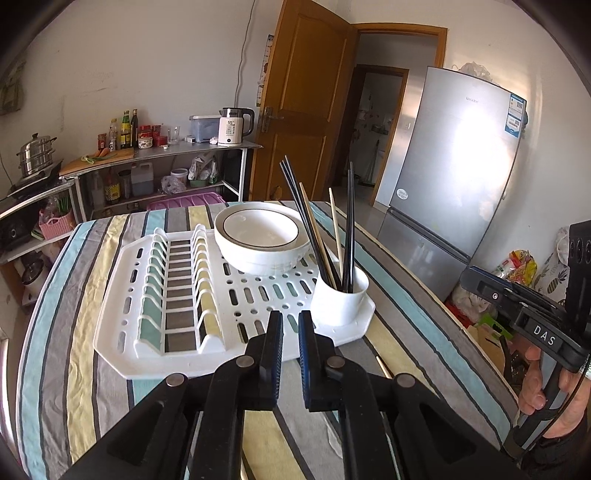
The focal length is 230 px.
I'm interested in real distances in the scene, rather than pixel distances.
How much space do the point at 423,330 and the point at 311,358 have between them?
33.3 cm

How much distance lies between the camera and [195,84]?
1.115 m

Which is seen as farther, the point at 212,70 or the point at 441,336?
the point at 212,70

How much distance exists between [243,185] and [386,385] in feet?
5.282

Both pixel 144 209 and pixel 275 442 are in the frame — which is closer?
pixel 275 442

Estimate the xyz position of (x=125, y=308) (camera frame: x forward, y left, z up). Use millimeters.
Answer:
(246, 233, -69)

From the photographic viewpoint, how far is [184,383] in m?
0.064

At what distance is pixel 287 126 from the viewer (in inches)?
55.90

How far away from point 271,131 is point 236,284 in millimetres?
1371

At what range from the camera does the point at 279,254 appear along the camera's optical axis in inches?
11.78

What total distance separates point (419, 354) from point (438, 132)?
0.917 metres

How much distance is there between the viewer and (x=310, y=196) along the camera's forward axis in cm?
201.6

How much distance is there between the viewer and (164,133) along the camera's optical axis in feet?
3.934

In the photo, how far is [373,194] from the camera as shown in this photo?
2981mm

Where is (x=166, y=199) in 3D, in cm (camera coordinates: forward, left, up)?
(137.3, 87.9, 40.8)

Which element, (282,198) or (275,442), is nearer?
(275,442)

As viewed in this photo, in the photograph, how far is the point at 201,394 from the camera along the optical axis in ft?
0.216

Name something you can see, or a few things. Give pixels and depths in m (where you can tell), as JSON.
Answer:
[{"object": "white utensil cup", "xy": [340, 297], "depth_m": 0.268}, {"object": "striped table", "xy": [55, 332]}, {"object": "white bowl", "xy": [262, 236], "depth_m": 0.382}, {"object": "white drying rack", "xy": [177, 288], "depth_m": 0.303}, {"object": "kettle", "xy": [233, 127], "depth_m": 1.111}, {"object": "silver fridge", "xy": [462, 177], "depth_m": 0.698}]
